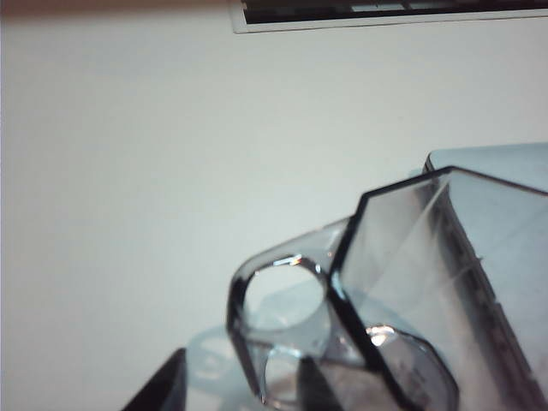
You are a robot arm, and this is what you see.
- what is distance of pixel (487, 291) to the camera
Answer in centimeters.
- About 18.8 centimetres.
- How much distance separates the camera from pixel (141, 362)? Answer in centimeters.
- About 18.0 centimetres.
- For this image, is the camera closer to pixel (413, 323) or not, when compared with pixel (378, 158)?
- Yep.
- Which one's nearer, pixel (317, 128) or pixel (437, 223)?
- Pixel (437, 223).
